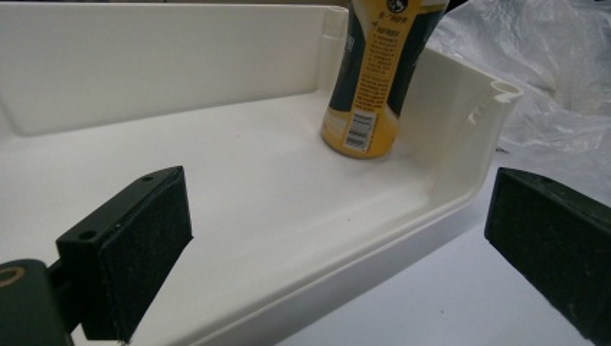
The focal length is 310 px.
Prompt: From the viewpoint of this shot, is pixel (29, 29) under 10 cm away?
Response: nope

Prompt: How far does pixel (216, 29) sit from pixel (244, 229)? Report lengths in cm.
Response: 16.9 cm

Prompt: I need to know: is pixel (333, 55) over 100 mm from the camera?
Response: yep

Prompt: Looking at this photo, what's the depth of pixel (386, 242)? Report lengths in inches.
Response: 6.1 in

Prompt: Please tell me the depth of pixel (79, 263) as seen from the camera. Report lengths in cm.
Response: 5.8 cm

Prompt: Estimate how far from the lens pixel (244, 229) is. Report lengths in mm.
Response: 183 mm

